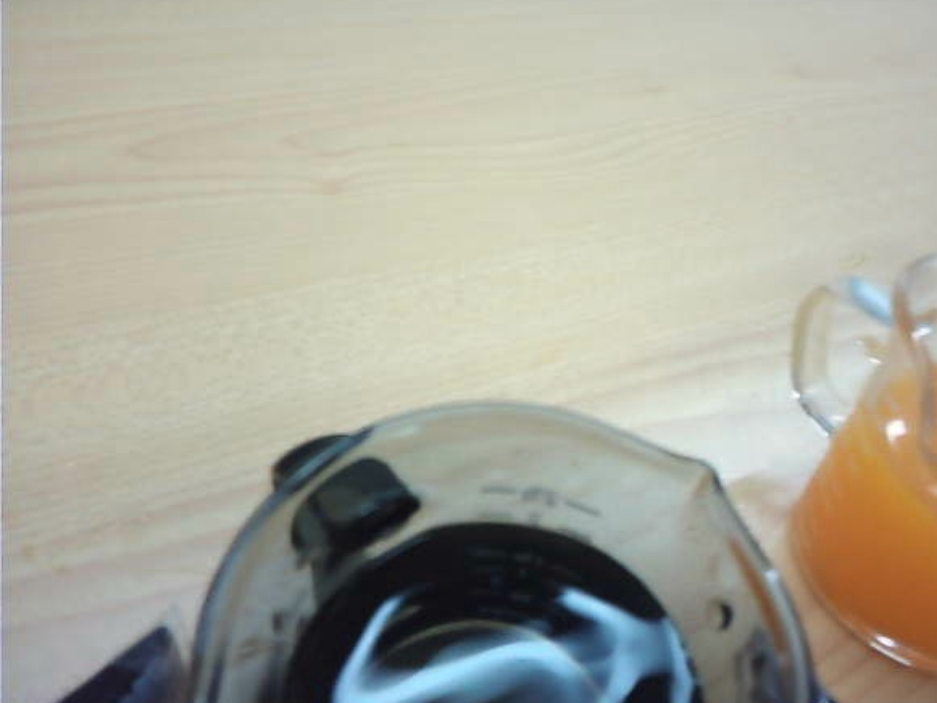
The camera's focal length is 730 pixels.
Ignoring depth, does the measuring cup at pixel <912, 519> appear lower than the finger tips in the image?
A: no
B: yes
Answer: A: no
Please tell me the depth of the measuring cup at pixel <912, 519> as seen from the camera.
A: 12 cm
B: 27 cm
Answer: A: 12 cm
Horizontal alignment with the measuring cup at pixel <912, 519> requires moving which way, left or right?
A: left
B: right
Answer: B: right
